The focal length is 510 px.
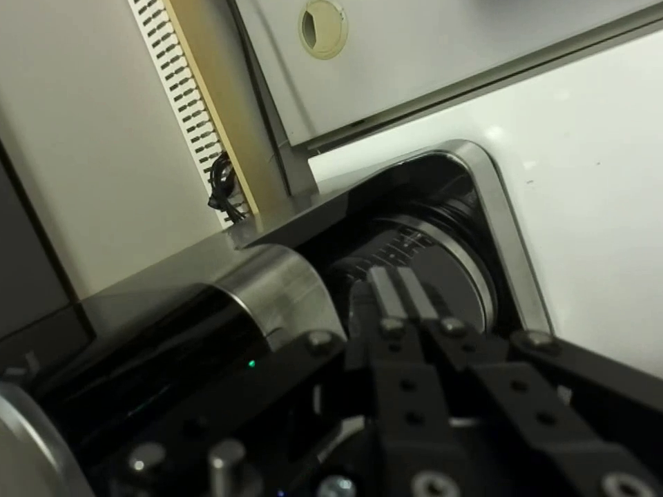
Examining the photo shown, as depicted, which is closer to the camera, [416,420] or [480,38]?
[416,420]

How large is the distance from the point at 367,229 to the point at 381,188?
40mm

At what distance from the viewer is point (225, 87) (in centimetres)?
60.0

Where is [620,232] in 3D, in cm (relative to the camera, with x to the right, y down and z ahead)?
(20.4, -1.1, 37.3)

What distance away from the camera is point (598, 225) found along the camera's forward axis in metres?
0.380

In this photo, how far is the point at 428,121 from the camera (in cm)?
43.4

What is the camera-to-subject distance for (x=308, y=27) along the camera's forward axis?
626 mm

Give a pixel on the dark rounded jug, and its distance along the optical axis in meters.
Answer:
(457,279), 0.381 meters

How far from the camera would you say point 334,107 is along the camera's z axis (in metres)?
0.646

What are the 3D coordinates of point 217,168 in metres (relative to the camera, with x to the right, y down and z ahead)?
(-0.137, -0.096, 0.604)

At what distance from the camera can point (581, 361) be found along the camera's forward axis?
4.66 inches

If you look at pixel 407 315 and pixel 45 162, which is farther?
pixel 45 162

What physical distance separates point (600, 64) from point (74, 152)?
48.8 cm

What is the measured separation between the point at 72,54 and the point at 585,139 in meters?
0.518

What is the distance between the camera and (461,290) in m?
0.380

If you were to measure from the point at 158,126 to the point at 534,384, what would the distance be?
23.38 inches

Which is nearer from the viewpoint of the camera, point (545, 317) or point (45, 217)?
point (545, 317)

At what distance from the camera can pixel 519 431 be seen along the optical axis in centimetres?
8.9
